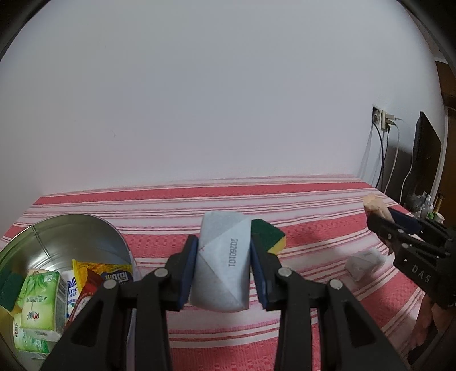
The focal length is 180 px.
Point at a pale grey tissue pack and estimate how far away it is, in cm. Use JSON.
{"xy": [221, 262], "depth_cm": 9.8}
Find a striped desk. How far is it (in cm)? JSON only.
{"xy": [313, 228], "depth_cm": 28.2}
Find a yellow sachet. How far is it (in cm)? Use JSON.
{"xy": [85, 271], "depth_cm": 13.1}
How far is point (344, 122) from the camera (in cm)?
47.5
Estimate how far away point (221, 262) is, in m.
0.098
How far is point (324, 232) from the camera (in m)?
0.271
